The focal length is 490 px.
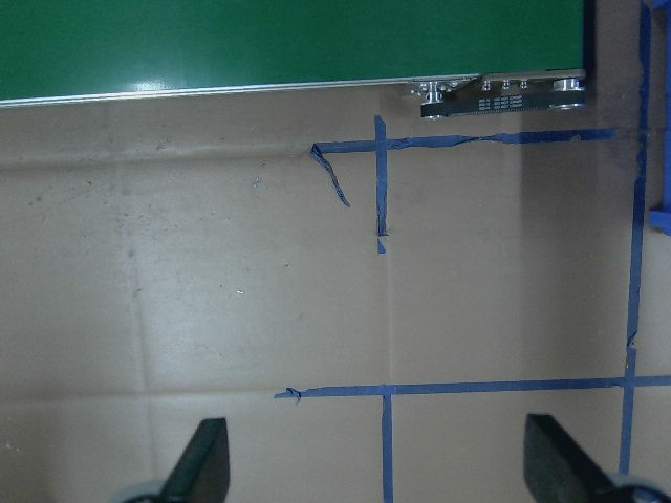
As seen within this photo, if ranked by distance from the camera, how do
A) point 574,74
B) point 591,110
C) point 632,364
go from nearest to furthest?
point 574,74, point 591,110, point 632,364

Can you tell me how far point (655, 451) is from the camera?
1.608ft

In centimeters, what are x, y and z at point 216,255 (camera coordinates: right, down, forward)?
(-11.7, 0.3, 47.3)

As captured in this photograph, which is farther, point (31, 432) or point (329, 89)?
point (31, 432)

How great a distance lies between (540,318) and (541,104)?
206 mm

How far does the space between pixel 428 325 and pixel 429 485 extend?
0.172 meters

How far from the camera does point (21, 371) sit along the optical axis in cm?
49.6

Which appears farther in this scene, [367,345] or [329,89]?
[367,345]

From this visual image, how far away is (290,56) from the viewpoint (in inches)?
14.75

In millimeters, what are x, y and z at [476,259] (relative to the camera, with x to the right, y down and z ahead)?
(133, 7, 466)

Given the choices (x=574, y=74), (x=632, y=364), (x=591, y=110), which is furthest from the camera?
(x=632, y=364)

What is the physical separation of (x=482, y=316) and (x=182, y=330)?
11.63 inches

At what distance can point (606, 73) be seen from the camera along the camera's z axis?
0.437 m

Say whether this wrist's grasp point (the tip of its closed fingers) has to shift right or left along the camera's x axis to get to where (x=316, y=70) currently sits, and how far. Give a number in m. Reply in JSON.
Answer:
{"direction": "left", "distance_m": 0.028}

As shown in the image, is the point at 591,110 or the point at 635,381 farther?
the point at 635,381

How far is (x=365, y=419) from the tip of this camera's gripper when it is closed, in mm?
353

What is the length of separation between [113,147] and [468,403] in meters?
0.425

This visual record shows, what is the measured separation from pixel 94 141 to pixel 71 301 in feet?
0.521

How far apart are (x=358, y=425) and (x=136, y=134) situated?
35.7 centimetres

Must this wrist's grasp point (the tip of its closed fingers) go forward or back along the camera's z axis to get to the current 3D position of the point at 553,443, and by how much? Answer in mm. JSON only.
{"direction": "back", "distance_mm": 34}

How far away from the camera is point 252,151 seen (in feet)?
1.498

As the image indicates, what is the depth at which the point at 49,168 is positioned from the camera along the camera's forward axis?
464 millimetres

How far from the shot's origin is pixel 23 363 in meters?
0.495

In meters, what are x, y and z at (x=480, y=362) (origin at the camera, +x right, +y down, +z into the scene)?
(0.141, 0.109, 0.481)

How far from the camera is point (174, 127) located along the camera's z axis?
455 millimetres

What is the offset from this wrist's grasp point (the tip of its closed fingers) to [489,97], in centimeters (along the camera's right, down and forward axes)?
(10.8, -17.9, 22.5)

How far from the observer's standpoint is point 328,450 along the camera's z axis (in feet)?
1.641
